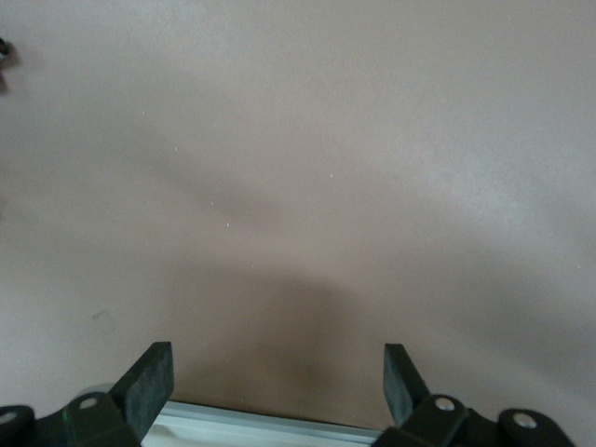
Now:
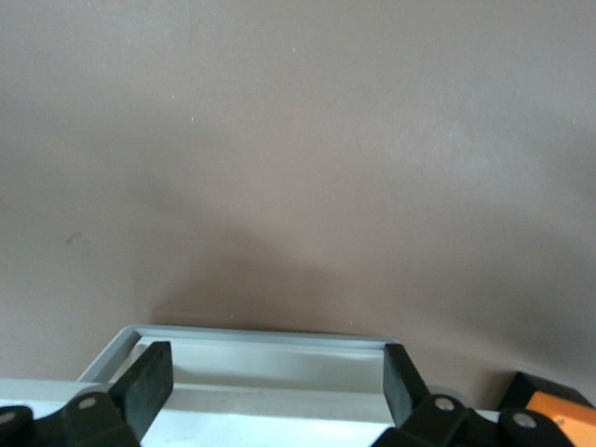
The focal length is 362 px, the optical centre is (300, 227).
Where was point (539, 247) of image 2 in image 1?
[534, 370]
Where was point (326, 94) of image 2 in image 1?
[356, 219]
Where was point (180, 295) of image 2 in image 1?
[196, 377]
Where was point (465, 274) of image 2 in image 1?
[463, 386]
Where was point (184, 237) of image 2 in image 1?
[207, 327]
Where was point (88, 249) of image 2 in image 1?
[114, 327]
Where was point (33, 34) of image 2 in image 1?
[89, 136]
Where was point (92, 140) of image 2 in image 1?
[131, 233]
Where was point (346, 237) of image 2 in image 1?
[359, 343]
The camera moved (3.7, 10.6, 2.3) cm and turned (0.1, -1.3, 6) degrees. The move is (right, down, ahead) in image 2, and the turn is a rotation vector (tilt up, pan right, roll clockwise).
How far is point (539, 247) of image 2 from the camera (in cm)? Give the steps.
In image 1: (534, 370)
Lens distortion: small
Without the rotation = (534, 370) rotated by (-0.1, 1.3, -6) degrees = (560, 347)
Disparity in y = 347 - 247 = 100 px
Pixels from centre = 347 - 227 = 120 px
Depth = (focal length * move down - pixels from centre * move ahead) / disparity = (362 * 10.6 - 120 * 2.3) / 100 = (3837.2 - 276) / 100 = 3561.2 / 100 = 35.6 cm
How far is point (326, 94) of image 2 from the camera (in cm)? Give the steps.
In image 1: (356, 219)
Lens distortion: small
Without the rotation = (356, 219) rotated by (-0.1, 1.3, -6) degrees = (363, 213)
Disparity in y = 213 - 94 = 119 px
Pixels from centre = 213 - 227 = -14 px
Depth = (focal length * move down - pixels from centre * move ahead) / disparity = (362 * 10.6 - (-14) * 2.3) / 119 = (3837.2 - (-32.2)) / 119 = 3869.4 / 119 = 32.5 cm
